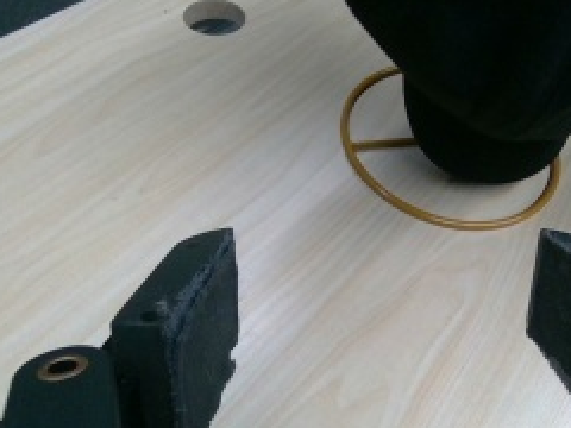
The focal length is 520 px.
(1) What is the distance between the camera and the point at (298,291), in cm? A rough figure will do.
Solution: It's about 29 cm away.
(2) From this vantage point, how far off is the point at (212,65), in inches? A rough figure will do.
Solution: 16 in or so.
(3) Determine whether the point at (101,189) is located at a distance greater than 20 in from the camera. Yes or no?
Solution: no
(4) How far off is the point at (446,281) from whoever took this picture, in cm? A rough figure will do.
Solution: It's about 30 cm away.
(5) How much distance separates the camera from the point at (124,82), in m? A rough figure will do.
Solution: About 0.39 m.
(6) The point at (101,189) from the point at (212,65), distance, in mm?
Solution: Just about 136 mm.
